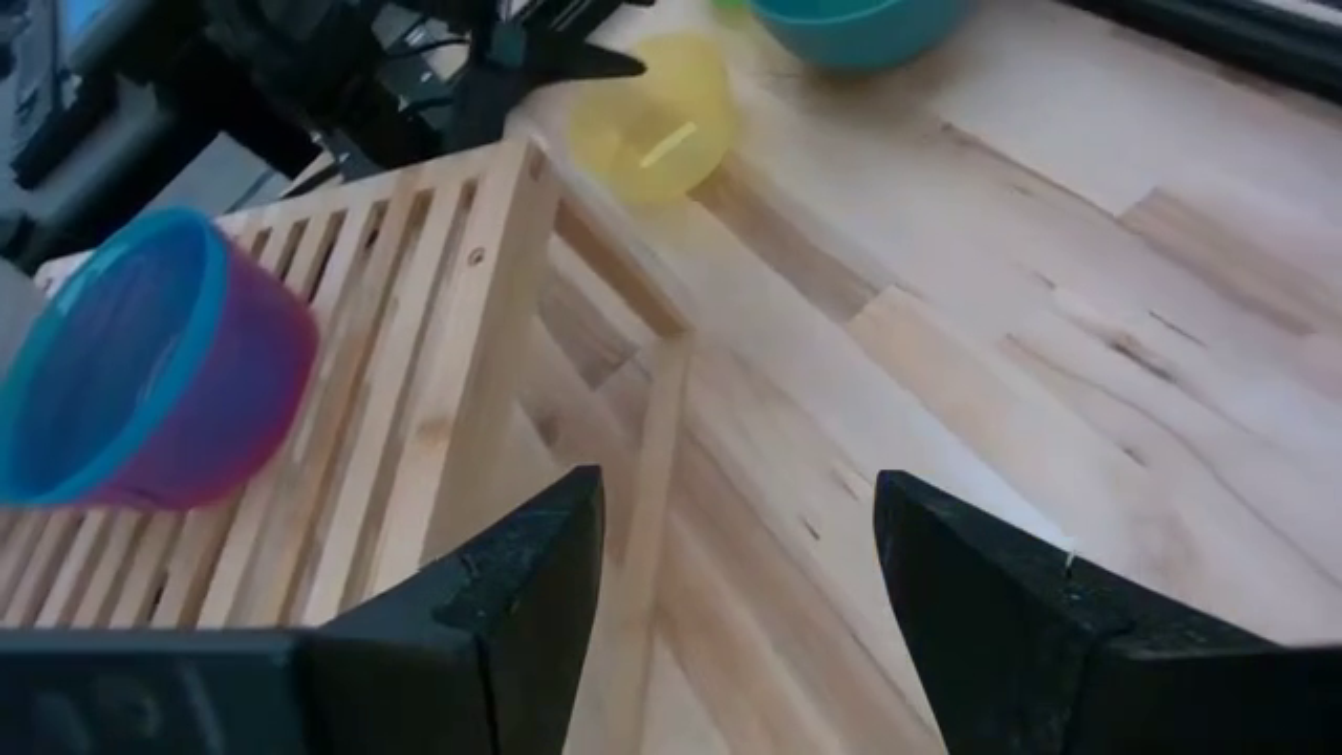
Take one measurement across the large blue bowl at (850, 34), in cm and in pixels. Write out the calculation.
Actual span ≈ 10.2 cm
Opposite edges: (772, 35), (946, 35)
Apparent span = 946 - 772 = 174 px
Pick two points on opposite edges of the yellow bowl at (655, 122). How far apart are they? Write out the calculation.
Actual span ≈ 12.1 cm
Opposite edges: (592, 171), (726, 70)
Apparent span = sqrt((726 - 592)^2 + (171 - 70)^2) = 168 px
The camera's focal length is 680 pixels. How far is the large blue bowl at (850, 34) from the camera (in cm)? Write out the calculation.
Distance from the camera = focal length * actual span / apparent span = 680 * 10.2 / 174 = 39.9 cm
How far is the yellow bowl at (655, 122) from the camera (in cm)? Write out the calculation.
Distance from the camera = focal length * actual span / apparent span = 680 * 12.1 / 168 = 49.0 cm
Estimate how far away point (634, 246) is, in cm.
47.0
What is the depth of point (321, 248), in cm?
30.9
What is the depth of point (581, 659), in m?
0.093
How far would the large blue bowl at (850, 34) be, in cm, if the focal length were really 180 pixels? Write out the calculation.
Distance from the camera = focal length * actual span / apparent span = 180 * 10.2 / 174 = 10.6 cm
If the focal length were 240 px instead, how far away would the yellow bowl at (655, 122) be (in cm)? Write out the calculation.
Distance from the camera = focal length * actual span / apparent span = 240 * 12.1 / 168 = 17.3 cm
